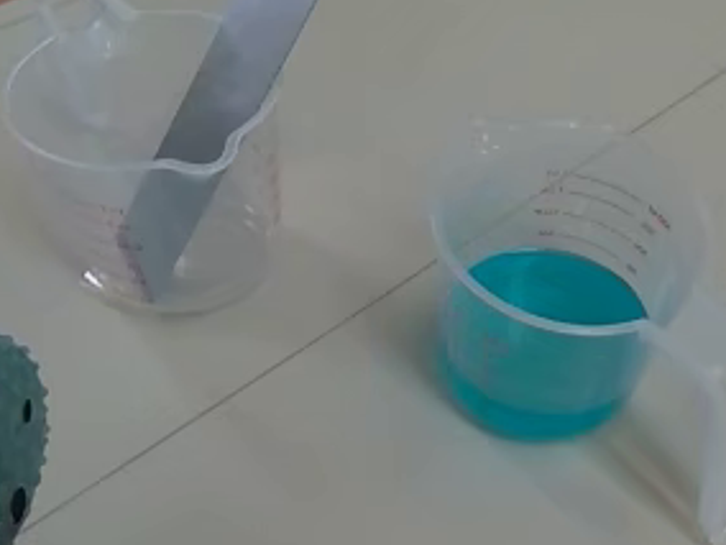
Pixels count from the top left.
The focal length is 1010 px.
Compute the depth of the spot at pixel (315, 198) in camera coordinates. (in m) Round it.
approximately 0.46m
How far are the spot at pixel (26, 292) and the spot at pixel (686, 336) from each other in m? Round it.
approximately 0.26m
Estimate how far from the lens the spot at pixel (686, 336) is. (in m) Round it.
approximately 0.31m
what is distance of the spot at pixel (619, 543) to the camera
(in m) Round it.
approximately 0.34m
Tell me: the spot at pixel (26, 292) or the spot at pixel (640, 489), which is nearer the camera?
the spot at pixel (640, 489)
Let me know the depth of the spot at pixel (157, 70). (in m) Round it.
approximately 0.41m
i need the depth for the spot at pixel (72, 477)
(in m) Round it.
approximately 0.37m
How far apart are the spot at pixel (619, 543) and the spot at pixel (315, 198) in real space, point to point in m? Round it.
approximately 0.21m
